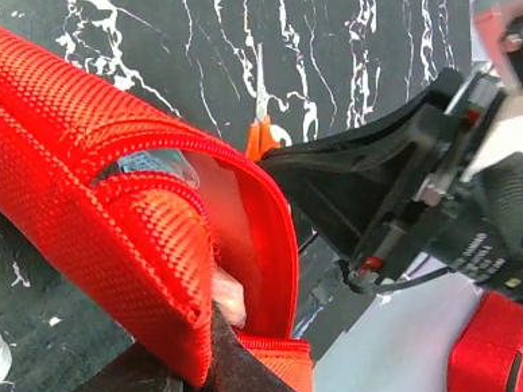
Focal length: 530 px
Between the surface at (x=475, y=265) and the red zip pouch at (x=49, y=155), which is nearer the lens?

red zip pouch at (x=49, y=155)

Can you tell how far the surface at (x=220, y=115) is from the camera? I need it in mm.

351

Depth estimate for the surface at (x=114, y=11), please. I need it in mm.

277

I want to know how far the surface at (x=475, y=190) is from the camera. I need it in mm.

243

